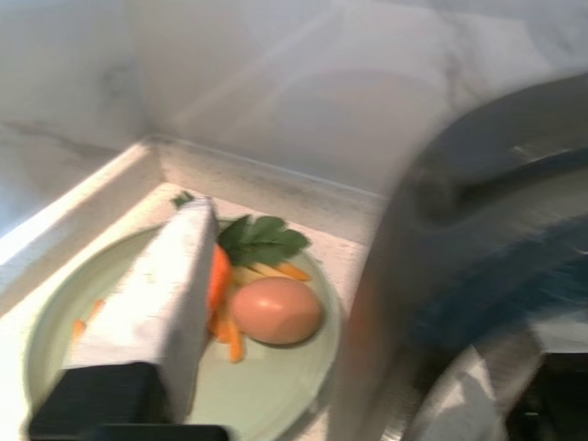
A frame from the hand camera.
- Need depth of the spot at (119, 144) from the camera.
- That's 42.6 centimetres.
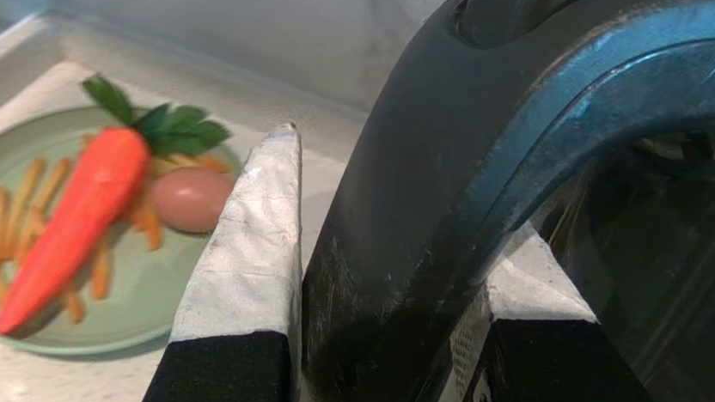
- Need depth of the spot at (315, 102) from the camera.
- That's 43.5 centimetres.
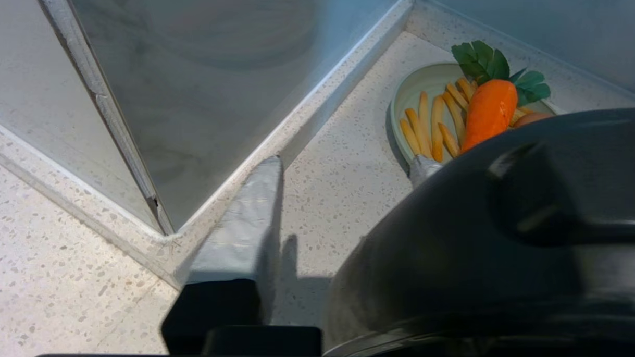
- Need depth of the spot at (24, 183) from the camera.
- That's 25.6 centimetres.
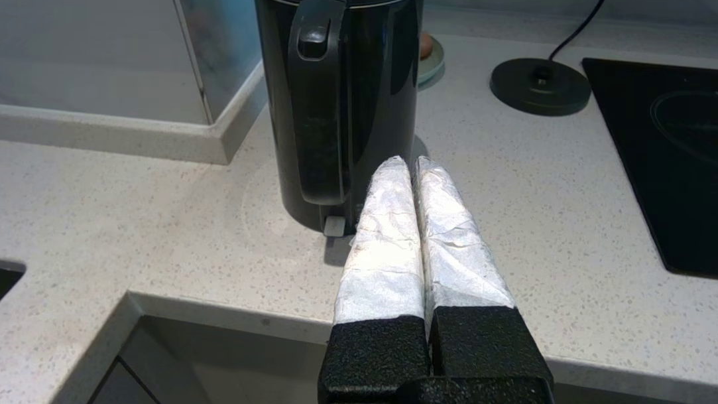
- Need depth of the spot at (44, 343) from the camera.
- That's 35.0 centimetres.
